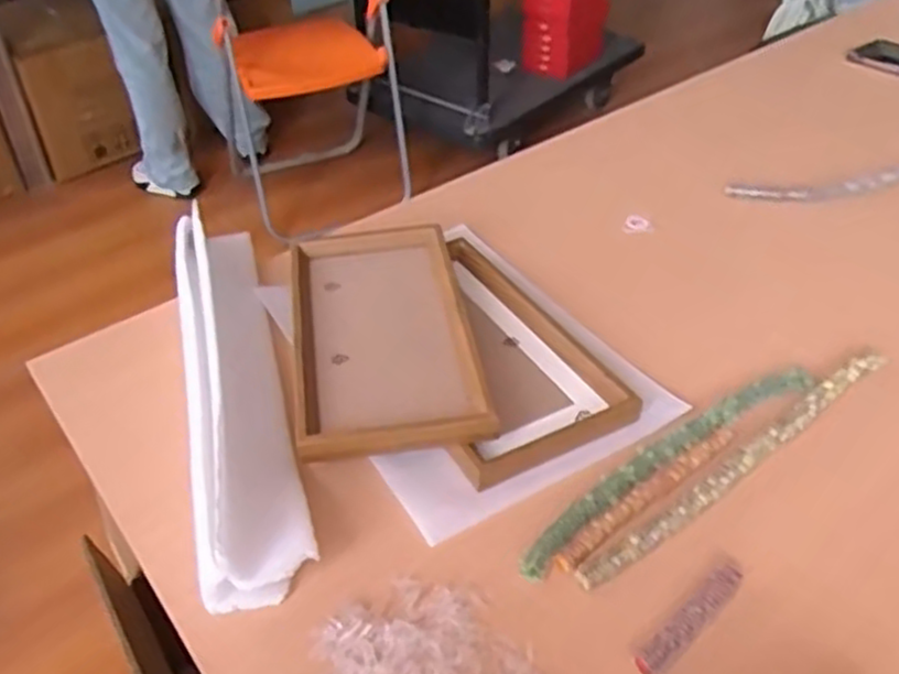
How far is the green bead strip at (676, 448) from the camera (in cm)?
59.0
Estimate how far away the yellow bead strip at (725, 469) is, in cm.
58.4
